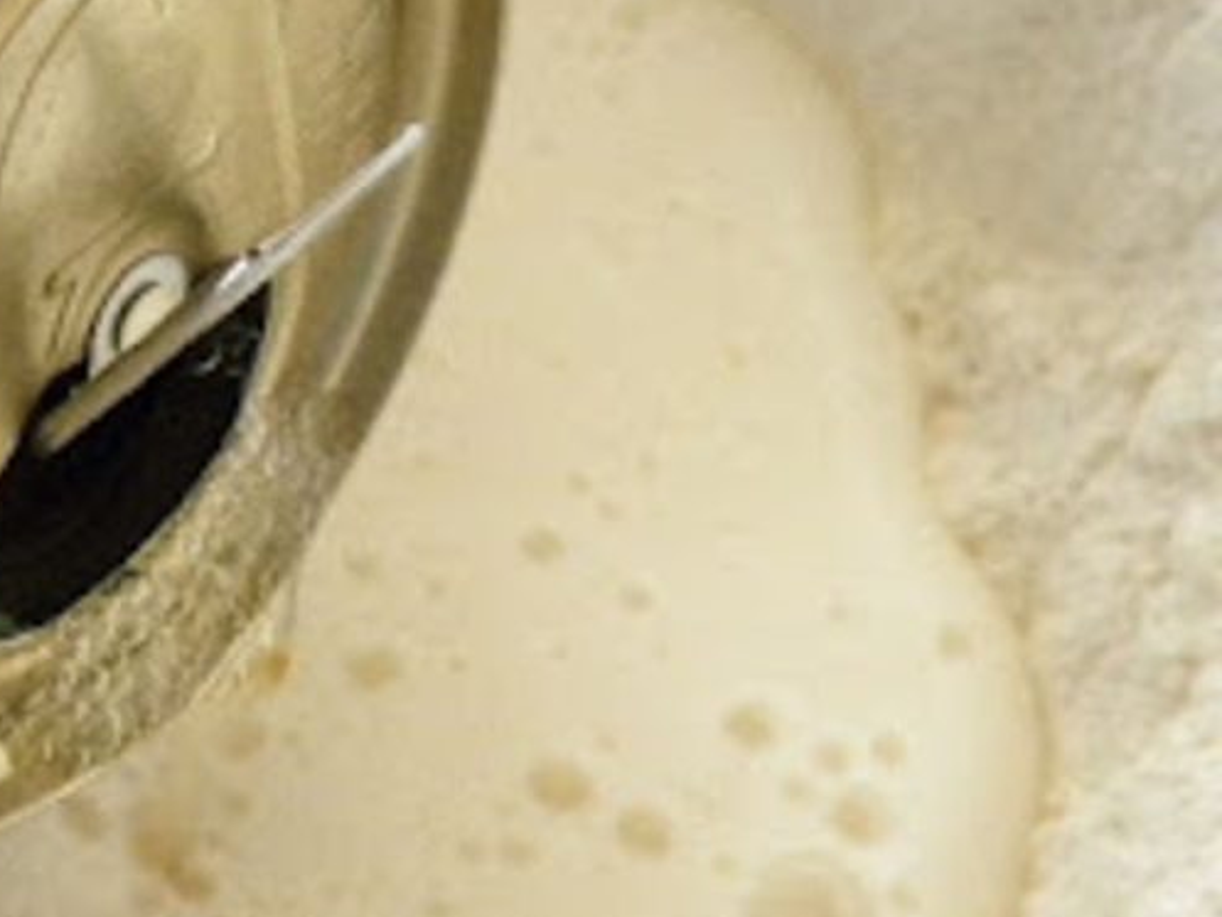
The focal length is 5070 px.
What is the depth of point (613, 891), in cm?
29.2
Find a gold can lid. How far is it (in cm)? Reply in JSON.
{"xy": [126, 296], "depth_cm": 23.6}
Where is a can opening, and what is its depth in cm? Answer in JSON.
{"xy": [104, 480], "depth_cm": 25.0}
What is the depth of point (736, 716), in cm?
30.0
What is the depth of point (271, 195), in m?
0.243
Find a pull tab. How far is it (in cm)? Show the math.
Location: (217, 298)
Opposite edges: (38, 448), (424, 131)
Apparent size = √((424 − 38)² + (448 − 131)²) = 499 px
Real size ≈ 2.3 cm
Depth = focal length × real size ÷ apparent size = 5070 × 2.3 ÷ 499 = 23.4 cm
